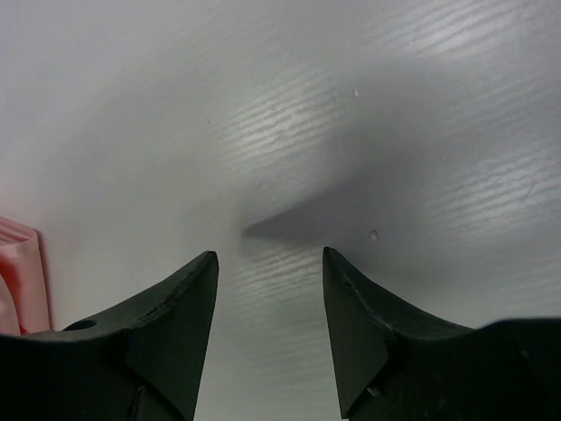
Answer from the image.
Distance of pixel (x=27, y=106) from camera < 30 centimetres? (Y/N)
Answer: Y
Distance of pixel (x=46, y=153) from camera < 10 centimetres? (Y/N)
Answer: N
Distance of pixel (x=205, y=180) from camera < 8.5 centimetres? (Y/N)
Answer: N
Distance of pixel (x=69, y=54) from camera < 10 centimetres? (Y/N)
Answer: N
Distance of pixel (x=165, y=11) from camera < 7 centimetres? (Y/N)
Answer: N
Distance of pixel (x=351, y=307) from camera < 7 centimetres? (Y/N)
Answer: N
